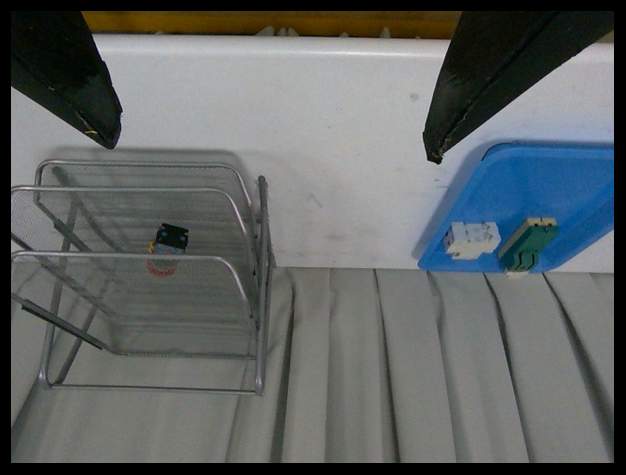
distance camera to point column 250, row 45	0.350 meters
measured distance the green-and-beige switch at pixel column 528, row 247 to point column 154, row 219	0.611 meters
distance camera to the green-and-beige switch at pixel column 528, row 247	0.614 meters
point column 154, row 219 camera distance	0.603 meters
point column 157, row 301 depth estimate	0.689 meters
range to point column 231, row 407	0.594 meters
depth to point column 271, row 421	0.583 meters
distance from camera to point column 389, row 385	0.628 meters
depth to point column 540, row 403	0.604 meters
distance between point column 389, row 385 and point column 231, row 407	0.260 meters
